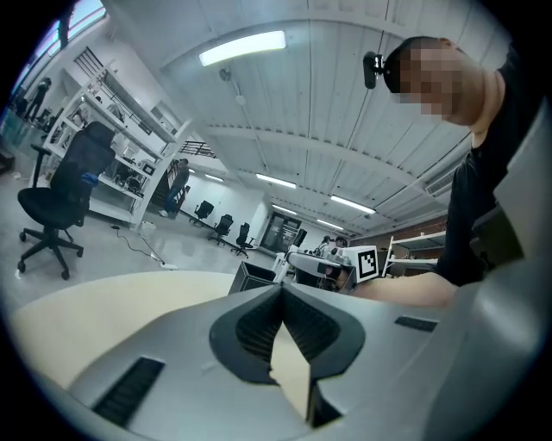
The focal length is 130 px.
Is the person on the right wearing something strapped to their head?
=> Yes, a small black device.
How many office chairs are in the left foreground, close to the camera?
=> There is one office chair in the left foreground.
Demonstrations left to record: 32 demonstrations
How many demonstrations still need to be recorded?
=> 32 demonstrations
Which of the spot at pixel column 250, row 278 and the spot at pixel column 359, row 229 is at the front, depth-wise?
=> spot at pixel column 250, row 278
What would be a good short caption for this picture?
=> A gripper's-eye view of a bright workshop
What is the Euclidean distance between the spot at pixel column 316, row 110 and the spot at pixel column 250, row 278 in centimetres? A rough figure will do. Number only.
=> 227
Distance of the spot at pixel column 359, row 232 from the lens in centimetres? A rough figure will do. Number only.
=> 468
